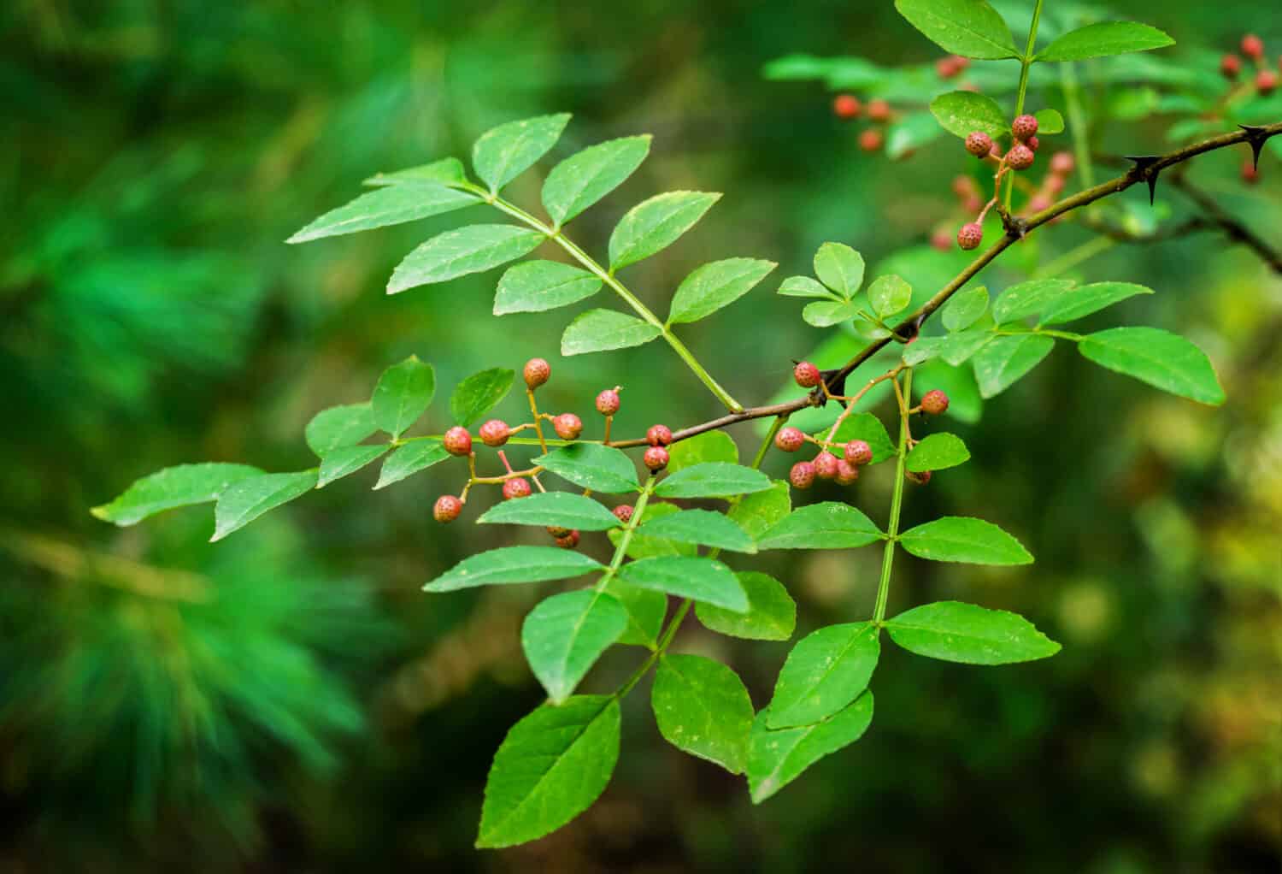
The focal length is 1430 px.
Input: I'm trying to figure out if point <781, 740> or point <466, 250> is closer to the camera. Which? Answer in JSON.
Output: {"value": "point <781, 740>"}
Input: How far into the scene is point <577, 457>, counting from the camera in cm? Answer in JSON.
Output: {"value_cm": 22.7}
Input: How far is point <781, 740> from the green leaflet seen at <386, 208> in cm? Answer in JSON.
Output: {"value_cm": 11.2}
